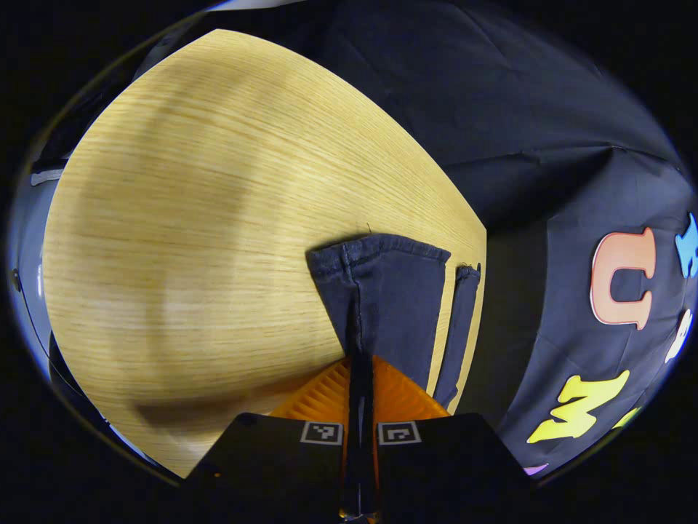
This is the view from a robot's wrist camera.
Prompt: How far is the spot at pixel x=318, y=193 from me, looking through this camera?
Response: Roughly 0.120 metres from the viewpoint.

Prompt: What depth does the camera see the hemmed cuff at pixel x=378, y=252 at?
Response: The depth is 0.152 metres.

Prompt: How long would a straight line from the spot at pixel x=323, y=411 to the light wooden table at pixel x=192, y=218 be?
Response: Around 0.103 metres.

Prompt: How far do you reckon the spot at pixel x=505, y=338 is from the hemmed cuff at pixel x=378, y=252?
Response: About 0.582 metres.

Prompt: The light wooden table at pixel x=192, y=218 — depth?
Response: Its depth is about 0.073 metres.

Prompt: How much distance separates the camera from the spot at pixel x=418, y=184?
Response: Looks like 0.213 metres.

